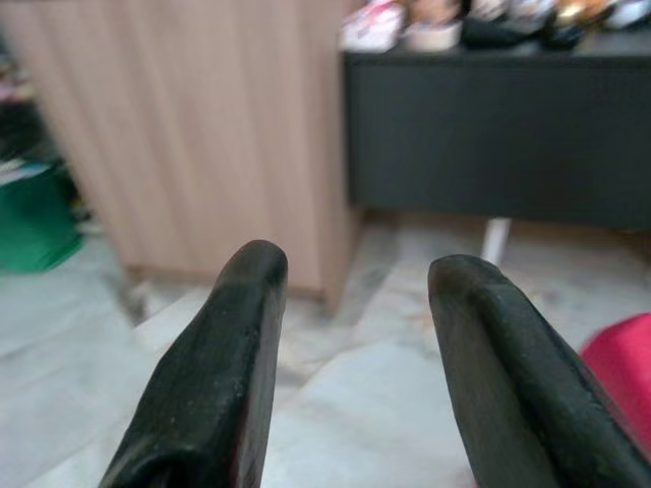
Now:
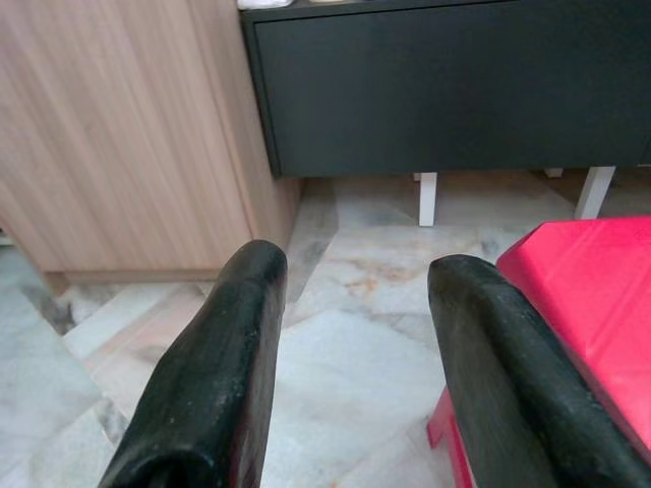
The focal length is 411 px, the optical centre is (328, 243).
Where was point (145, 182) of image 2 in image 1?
[233, 198]
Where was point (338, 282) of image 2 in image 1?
[396, 313]
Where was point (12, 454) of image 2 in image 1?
[88, 431]
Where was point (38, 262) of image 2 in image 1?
[123, 254]
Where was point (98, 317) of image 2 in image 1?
[169, 313]
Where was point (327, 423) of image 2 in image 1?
[375, 454]
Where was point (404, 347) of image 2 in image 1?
hidden
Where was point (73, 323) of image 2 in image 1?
[146, 316]
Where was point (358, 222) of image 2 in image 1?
[420, 254]
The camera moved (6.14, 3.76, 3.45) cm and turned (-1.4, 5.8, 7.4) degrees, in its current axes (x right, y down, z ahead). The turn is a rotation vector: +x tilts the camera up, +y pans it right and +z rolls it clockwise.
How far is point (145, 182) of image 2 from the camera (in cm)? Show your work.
In image 1: (233, 198)
Lens distortion: small
With the camera's turn undone = (233, 198) rotated by (1.4, -5.8, -7.4) degrees = (182, 202)
Parallax in x = 182 - 145 = 37 px
Pixels from centre = 182 - 328 = -146 px
Depth = (focal length * move right - pixels from centre * move ahead) / parallax = (411 * 6.14 - (-146) * 3.45) / 37 = (2523.54 - (-503.7)) / 37 = 3027.24 / 37 = 81.8 cm
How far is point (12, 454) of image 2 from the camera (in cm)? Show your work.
In image 1: (88, 431)
Lens distortion: small
With the camera's turn undone = (88, 431) rotated by (1.4, -5.8, -7.4) degrees = (60, 464)
Parallax in x = 60 - 12 = 48 px
Pixels from centre = 60 - 328 = -268 px
Depth = (focal length * move right - pixels from centre * move ahead) / parallax = (411 * 6.14 - (-268) * 3.45) / 48 = (2523.54 - (-924.6)) / 48 = 3448.14 / 48 = 71.8 cm
